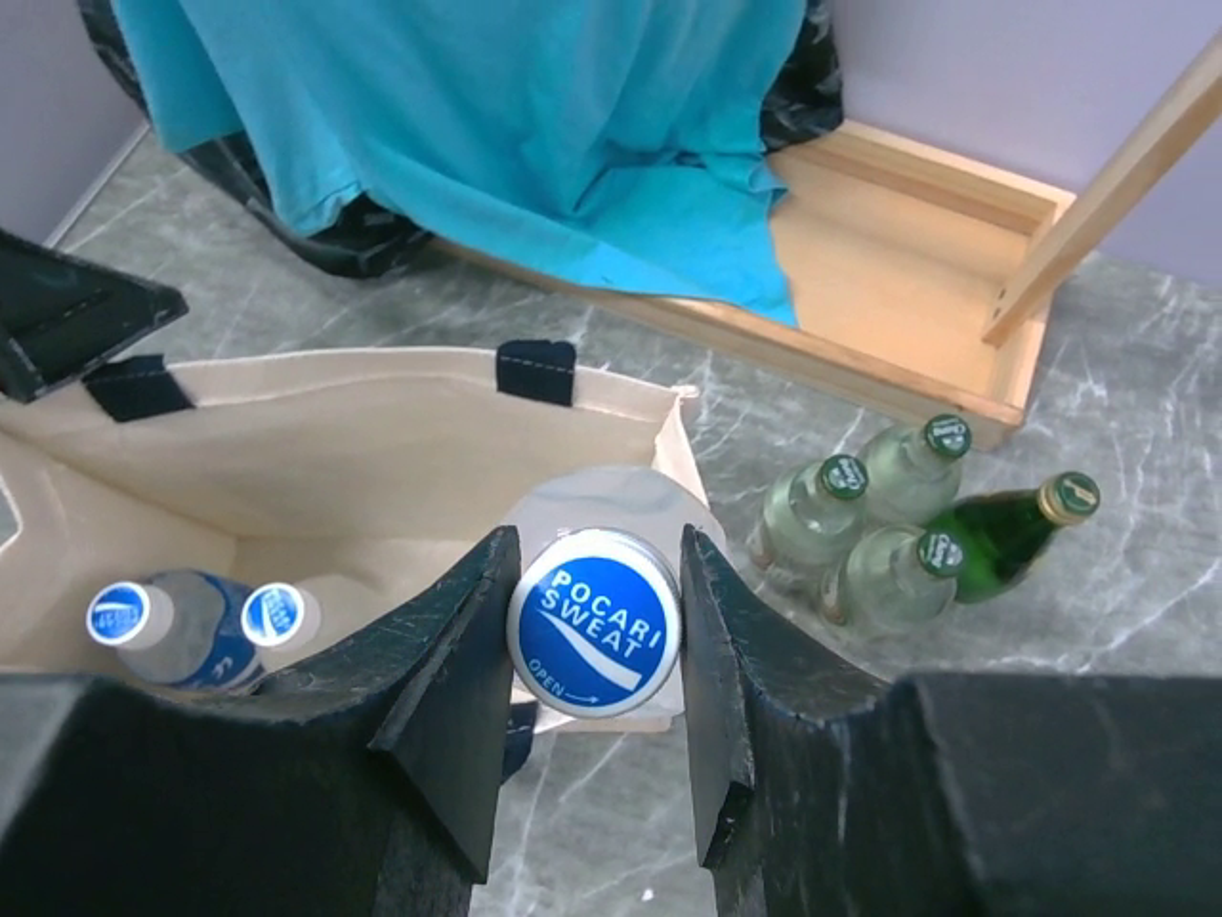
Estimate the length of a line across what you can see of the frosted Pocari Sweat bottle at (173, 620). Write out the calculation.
Real size ≈ 5.9 cm
Edge pixels: (173, 572), (173, 686)
Size in the image = 686 − 572 = 114 px
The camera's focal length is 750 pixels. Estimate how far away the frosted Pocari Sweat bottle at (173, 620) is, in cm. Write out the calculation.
Depth = focal length × real size / size in the image = 750 × 5.9 / 114 = 38.8 cm
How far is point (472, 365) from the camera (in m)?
0.361
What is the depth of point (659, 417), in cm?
36.0
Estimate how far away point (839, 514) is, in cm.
43.8
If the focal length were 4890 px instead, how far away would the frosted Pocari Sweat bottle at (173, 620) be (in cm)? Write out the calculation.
Depth = focal length × real size / size in the image = 4890 × 5.9 / 114 = 253.1 cm
